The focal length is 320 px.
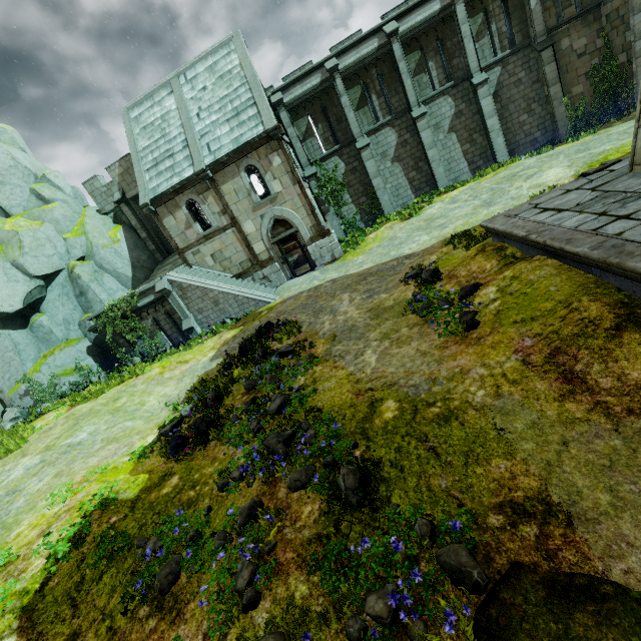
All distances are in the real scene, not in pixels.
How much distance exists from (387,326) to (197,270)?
1410 centimetres

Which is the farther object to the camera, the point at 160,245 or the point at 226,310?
the point at 160,245

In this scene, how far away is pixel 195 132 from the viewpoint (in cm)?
1773

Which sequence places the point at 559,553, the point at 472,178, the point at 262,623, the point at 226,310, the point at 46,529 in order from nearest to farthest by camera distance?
1. the point at 559,553
2. the point at 262,623
3. the point at 46,529
4. the point at 226,310
5. the point at 472,178

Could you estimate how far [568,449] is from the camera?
3.91 m

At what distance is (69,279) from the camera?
65.4 feet

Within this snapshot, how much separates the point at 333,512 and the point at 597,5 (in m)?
28.2

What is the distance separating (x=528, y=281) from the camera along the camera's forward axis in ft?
21.2

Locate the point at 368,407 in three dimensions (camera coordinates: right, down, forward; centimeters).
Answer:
(94, 171, 631)

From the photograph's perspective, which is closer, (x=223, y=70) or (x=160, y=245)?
(x=223, y=70)

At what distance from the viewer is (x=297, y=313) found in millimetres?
13594

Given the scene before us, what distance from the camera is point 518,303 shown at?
618cm

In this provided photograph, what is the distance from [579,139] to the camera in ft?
57.0

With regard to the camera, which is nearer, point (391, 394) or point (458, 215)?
point (391, 394)

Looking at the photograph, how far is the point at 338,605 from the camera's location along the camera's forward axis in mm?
3523

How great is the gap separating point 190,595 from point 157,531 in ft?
5.51

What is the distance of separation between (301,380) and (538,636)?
6347mm

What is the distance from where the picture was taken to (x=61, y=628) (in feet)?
15.6

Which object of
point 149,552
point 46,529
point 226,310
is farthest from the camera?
point 226,310

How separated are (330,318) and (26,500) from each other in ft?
32.1

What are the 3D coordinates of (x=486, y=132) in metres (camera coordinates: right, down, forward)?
(10.23, -11.59, 19.78)

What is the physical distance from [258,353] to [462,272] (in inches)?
267

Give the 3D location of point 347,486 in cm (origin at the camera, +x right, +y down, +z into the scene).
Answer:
(38, 239, 462)
